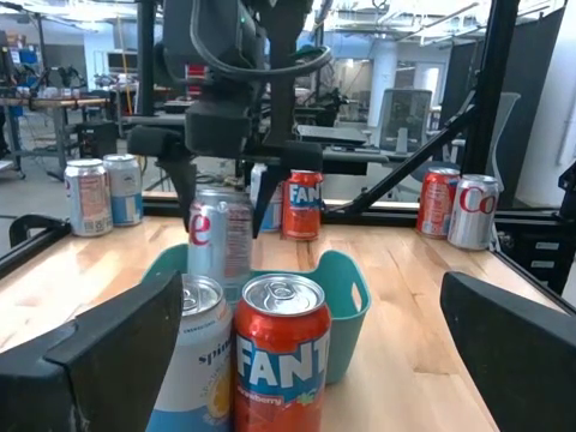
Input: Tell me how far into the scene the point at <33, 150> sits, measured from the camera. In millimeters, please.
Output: ~4510mm
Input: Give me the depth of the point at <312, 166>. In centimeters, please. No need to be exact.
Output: ~37cm
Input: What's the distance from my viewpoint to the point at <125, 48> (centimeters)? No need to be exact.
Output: ~443cm
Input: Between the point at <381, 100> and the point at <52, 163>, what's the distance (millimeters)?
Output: ~4122mm
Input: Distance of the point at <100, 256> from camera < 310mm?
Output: Nope
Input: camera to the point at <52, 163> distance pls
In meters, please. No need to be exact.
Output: ~4.83m
